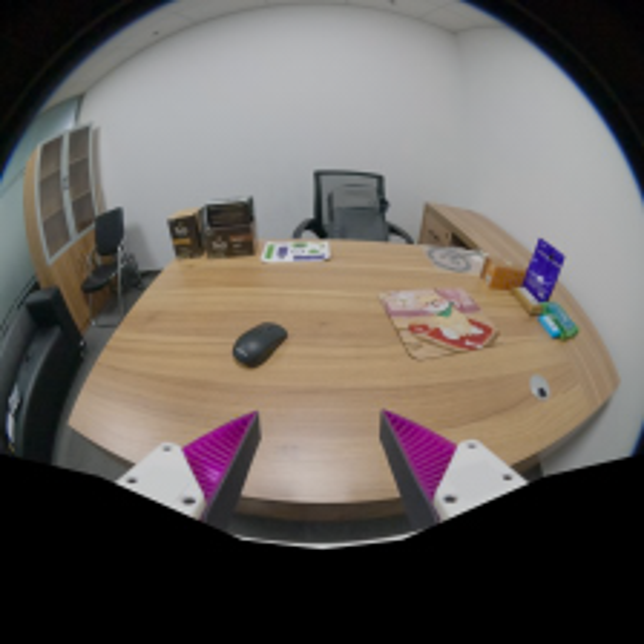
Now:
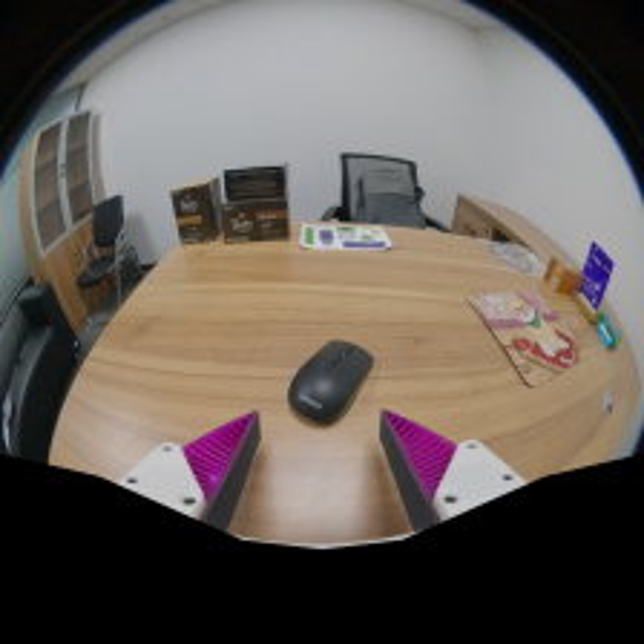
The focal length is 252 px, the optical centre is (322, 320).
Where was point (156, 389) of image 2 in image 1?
[159, 352]
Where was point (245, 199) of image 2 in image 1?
[221, 226]
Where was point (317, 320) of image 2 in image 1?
[260, 311]
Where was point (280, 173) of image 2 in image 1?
[245, 207]
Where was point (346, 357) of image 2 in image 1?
[267, 331]
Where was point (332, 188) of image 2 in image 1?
[307, 202]
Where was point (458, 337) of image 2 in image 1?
[357, 322]
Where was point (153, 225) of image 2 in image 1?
[151, 235]
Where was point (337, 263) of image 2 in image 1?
[286, 272]
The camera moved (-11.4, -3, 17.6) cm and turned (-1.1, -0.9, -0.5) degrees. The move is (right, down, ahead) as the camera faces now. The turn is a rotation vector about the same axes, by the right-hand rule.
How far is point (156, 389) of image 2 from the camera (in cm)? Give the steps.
Match in image 1: (159, 352)
Lens distortion: too large to triangulate
Estimated depth ≈ 24.1 cm
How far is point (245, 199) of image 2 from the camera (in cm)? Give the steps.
Match in image 1: (221, 226)
Lens distortion: too large to triangulate
Estimated depth ≈ 46.5 cm
